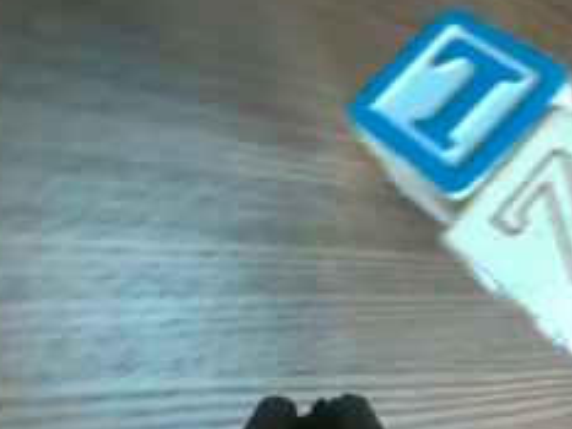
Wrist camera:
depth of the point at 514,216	5 in
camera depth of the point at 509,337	10 in
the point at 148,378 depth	6 in
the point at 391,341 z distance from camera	8 in
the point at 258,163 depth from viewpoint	6 in
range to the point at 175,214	5 in
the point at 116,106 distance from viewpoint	5 in
